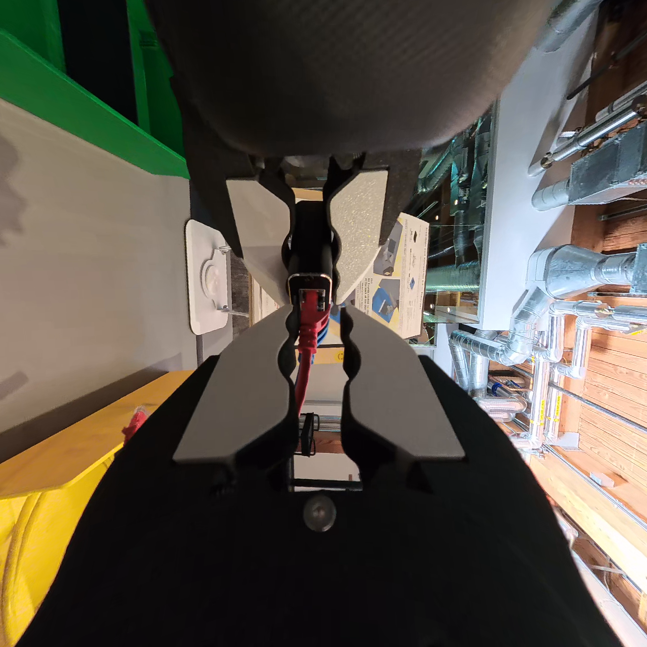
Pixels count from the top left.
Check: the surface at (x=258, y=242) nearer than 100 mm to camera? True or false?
false

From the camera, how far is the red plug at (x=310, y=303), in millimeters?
135 mm

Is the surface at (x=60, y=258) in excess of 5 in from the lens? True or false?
true

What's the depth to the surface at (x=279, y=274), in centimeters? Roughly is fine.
15 cm

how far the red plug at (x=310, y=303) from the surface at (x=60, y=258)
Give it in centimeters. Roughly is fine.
32 cm

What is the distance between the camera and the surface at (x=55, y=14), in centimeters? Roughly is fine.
27 cm

